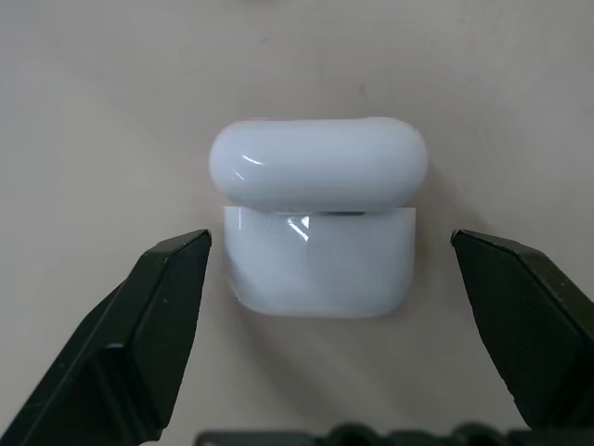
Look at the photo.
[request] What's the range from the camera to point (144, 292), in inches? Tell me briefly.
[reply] It's roughly 2.6 inches from the lens.
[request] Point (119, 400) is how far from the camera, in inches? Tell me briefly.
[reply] Close to 2.4 inches.
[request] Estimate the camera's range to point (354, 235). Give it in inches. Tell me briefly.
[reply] 3.4 inches.
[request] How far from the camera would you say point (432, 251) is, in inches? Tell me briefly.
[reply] Roughly 3.9 inches.
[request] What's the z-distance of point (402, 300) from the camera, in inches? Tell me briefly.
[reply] It's 3.5 inches away.
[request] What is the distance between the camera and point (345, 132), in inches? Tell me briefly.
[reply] It's roughly 2.9 inches from the lens.
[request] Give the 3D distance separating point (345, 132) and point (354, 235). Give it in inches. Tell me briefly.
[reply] Roughly 1.0 inches.
